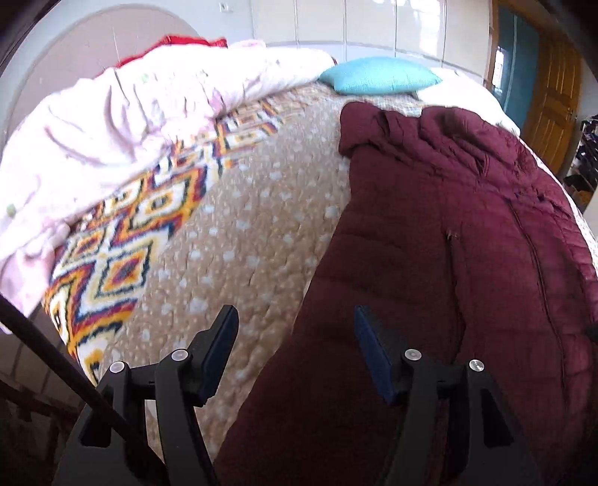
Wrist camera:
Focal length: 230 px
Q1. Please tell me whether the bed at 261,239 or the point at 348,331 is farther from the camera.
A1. The bed at 261,239.

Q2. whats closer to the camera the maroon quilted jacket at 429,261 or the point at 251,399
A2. The point at 251,399.

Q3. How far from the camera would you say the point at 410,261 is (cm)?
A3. About 17.0 cm.

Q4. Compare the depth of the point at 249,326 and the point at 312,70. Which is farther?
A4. The point at 312,70.

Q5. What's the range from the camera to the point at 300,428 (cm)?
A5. About 9.6 cm.

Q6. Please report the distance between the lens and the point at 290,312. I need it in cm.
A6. About 17.3 cm.

